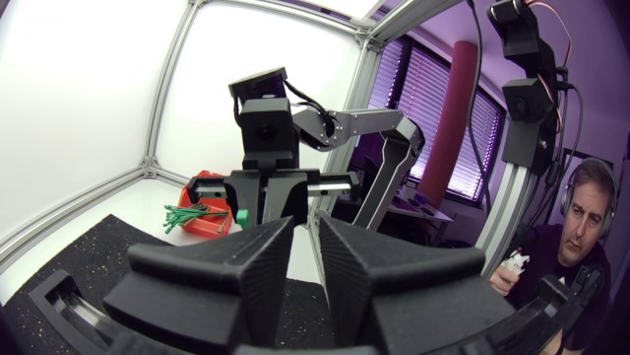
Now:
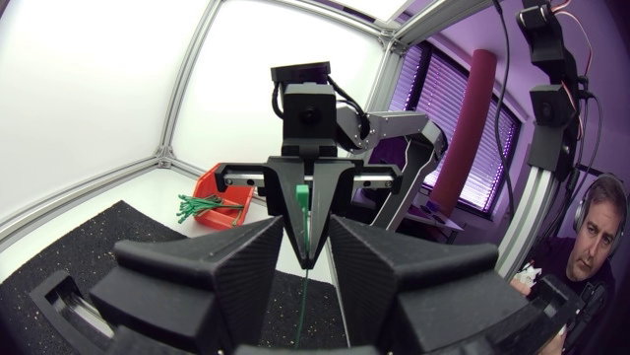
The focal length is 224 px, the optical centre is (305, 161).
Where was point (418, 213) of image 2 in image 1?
[406, 207]
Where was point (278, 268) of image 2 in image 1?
hidden
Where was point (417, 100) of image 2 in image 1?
[400, 94]
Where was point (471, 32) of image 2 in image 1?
[451, 24]
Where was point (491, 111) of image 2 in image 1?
[475, 101]
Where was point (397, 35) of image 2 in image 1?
[373, 32]
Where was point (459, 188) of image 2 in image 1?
[446, 179]
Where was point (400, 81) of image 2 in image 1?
[380, 76]
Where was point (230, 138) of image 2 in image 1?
[213, 145]
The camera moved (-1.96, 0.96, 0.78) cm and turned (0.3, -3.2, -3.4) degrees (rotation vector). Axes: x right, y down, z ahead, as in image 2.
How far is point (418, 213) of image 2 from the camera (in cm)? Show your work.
Match in image 1: (406, 207)
Lens distortion: too large to triangulate
Estimated depth: about 154.2 cm
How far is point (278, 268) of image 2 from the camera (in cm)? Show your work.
Match in image 1: hidden, so can't triangulate
Estimated depth: about 49.2 cm
